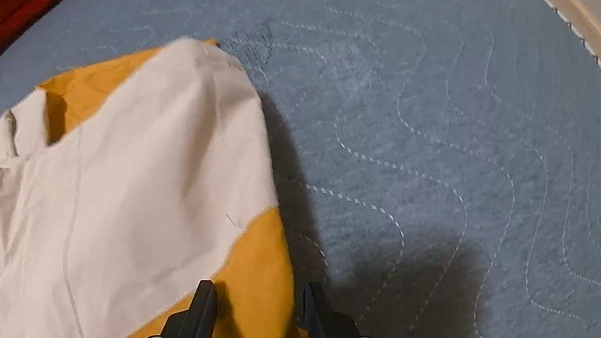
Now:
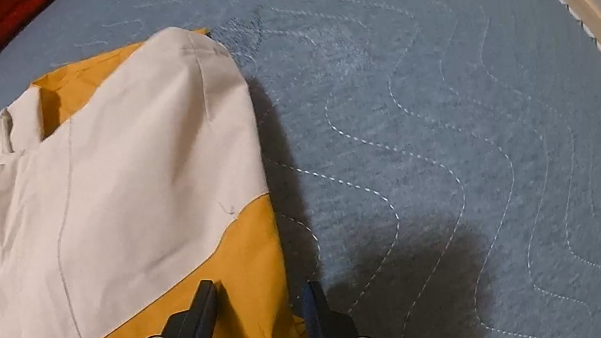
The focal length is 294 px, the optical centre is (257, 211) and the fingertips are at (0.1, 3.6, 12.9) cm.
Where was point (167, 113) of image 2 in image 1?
[179, 125]
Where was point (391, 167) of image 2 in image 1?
[398, 186]
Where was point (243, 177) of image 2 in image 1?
[253, 190]
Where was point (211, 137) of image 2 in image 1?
[223, 150]
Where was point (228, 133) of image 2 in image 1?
[239, 146]
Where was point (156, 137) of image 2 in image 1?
[167, 149]
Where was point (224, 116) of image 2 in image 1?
[236, 128]
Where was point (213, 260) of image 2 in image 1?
[223, 272]
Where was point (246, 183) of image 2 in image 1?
[255, 196]
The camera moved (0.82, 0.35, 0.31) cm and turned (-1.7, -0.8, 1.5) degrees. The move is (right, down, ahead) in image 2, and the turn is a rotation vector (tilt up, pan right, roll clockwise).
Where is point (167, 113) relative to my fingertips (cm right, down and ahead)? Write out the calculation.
Same point in image 1: (179, 125)
Lens distortion: too large to triangulate
Estimated depth: about 14.5 cm
Right of the camera: about -4.8 cm
Down from the camera: about -5.2 cm
Offset = (right, down, depth) - fingertips = (-4.8, -5.2, 14.5) - (0.1, 3.6, 12.9) = (-4.9, -8.8, 1.6) cm
Would the fingertips close on that exact spot? no
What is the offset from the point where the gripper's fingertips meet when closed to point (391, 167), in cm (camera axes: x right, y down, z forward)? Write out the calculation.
Same point in image 1: (398, 186)
Lens distortion: large, but it mostly cancels out here
Without the rotation = (398, 186) rotated by (1.7, 0.8, -1.5) degrees = (403, 173)
Disparity in x = 403 - 391 = 12 px
Pixels from centre = 403 - 257 = 146 px
Depth = (focal length * move right - pixels from centre * move ahead) / disparity = (294 * 0.82 - 146 * 0.31) / 12 = (241.08 - 45.26) / 12 = 195.82 / 12 = 16.3 cm
Right of the camera: about 8.1 cm
Down from the camera: about -2.6 cm
Offset = (right, down, depth) - fingertips = (8.1, -2.6, 16.3) - (0.1, 3.6, 12.9) = (8.0, -6.2, 3.4) cm
Would the fingertips close on that exact spot? no
